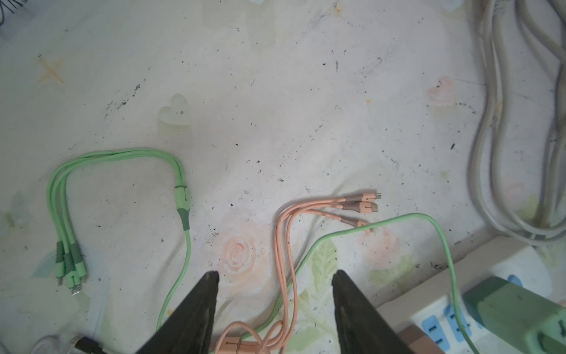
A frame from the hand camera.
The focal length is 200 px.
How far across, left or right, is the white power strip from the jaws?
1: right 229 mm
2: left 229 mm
1: right 229 mm
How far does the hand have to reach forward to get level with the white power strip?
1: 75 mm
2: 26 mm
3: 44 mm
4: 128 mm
1: 75 mm
